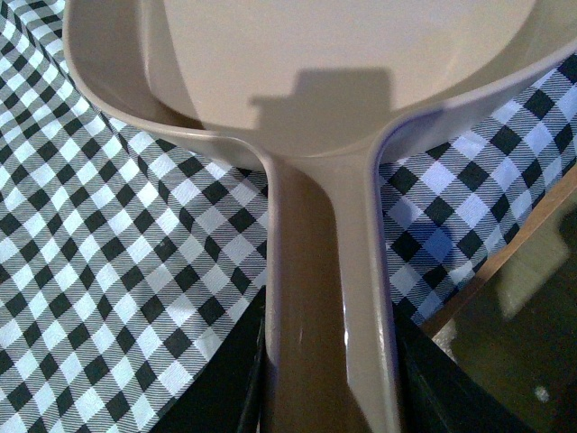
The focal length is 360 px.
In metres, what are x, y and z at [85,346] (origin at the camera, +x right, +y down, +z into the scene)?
(-0.099, 0.061, 0.174)

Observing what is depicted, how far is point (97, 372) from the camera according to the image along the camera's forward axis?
16.8 cm

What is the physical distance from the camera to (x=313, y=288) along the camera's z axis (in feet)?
0.301

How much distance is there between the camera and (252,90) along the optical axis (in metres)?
0.177

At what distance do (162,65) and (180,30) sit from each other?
2.4cm

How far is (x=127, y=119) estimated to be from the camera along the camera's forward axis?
110 millimetres

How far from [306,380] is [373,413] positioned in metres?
0.016

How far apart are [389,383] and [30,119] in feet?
0.850

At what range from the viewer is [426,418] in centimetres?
6.6

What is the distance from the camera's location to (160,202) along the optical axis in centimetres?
18.3

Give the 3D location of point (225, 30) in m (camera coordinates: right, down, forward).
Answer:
(-0.033, -0.102, 0.191)

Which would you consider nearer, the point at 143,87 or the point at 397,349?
the point at 397,349

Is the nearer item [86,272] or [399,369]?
[399,369]

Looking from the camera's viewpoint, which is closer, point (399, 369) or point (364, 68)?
point (399, 369)

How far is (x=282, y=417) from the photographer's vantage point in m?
0.075

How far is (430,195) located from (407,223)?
0.050 ft

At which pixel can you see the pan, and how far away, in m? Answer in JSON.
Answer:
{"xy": [342, 55], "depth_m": 0.172}

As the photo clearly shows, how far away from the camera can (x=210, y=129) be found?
173 millimetres
